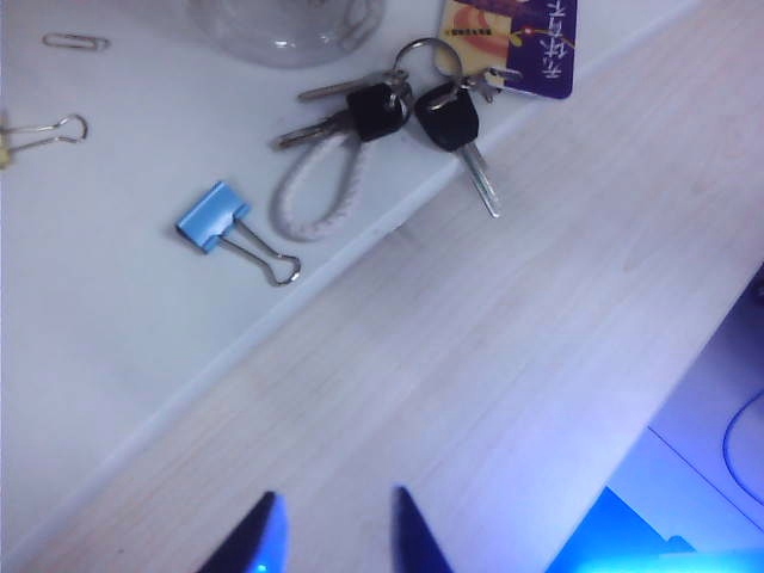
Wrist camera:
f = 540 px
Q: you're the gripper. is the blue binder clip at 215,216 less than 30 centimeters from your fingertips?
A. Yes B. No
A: A. Yes
